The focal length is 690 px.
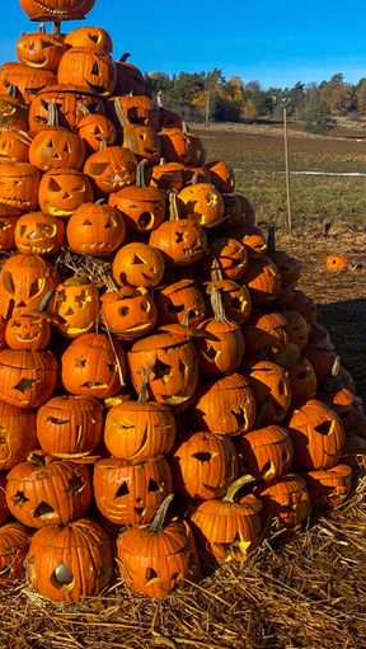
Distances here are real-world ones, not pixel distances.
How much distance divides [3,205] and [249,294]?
1.73 m

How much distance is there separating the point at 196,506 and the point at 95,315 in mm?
1215

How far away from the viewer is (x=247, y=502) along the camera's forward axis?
12.8 feet

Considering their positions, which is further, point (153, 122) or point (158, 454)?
point (153, 122)

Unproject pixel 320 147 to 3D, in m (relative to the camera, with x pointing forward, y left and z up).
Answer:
(56.09, -11.35, 14.53)

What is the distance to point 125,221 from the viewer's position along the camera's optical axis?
170 inches

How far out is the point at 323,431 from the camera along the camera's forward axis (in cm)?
448

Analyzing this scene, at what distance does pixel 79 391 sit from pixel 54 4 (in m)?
3.02

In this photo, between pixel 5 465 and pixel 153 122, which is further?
pixel 153 122

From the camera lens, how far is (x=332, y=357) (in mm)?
5124

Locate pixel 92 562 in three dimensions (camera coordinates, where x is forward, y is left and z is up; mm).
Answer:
(3551, 448, -1157)

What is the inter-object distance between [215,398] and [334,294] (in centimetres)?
678

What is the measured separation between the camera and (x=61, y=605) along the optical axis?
11.5ft

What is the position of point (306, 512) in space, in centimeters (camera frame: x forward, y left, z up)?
(420, -72, -108)

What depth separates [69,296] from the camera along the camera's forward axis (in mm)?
4119

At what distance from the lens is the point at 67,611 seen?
348 centimetres

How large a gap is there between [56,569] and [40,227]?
1.92 m

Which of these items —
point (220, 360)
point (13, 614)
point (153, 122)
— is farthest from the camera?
point (153, 122)

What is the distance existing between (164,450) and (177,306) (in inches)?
36.4

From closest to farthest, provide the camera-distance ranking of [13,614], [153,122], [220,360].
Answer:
1. [13,614]
2. [220,360]
3. [153,122]

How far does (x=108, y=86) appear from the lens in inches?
191

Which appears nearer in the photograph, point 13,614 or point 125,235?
point 13,614

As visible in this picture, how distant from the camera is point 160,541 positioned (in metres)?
3.59
